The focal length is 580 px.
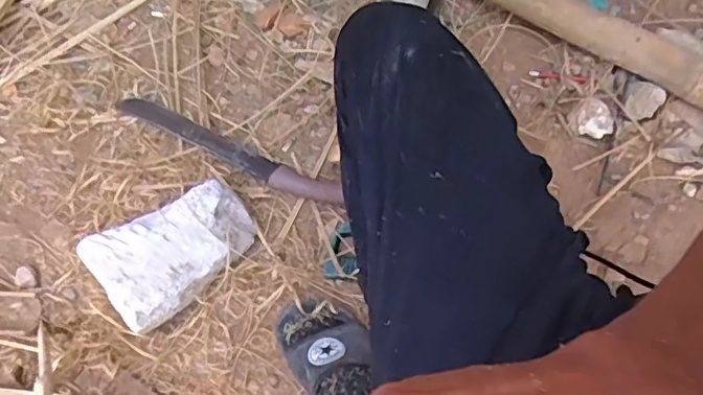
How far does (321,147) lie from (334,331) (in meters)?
0.28

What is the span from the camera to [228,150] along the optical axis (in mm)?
855

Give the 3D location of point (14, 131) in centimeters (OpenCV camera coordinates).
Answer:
(-52.7, -10.4, 90.9)

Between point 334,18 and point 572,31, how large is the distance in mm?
378

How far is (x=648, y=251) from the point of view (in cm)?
77.6

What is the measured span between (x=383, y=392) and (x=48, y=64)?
38.02 inches

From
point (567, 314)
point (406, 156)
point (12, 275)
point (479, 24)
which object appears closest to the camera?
point (567, 314)

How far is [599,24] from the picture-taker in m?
0.84

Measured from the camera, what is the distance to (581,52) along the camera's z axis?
89.8 cm

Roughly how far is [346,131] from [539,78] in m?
0.50

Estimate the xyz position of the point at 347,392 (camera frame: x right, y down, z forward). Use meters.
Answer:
(-0.004, 0.206, 0.614)

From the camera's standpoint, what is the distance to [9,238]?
849mm

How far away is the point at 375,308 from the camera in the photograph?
43.1 cm

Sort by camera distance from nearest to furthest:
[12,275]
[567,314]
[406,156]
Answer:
[567,314]
[406,156]
[12,275]

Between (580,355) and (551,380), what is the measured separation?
1.9cm

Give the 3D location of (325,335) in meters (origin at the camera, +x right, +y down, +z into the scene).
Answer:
(-0.031, 0.168, 0.704)

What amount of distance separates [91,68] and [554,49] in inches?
29.32

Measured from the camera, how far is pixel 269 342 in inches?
29.40

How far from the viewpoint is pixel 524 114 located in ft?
2.91

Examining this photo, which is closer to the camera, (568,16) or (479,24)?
(568,16)

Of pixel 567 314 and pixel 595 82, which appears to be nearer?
pixel 567 314

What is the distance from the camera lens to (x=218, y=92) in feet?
3.06

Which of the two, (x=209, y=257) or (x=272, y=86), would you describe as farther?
(x=272, y=86)
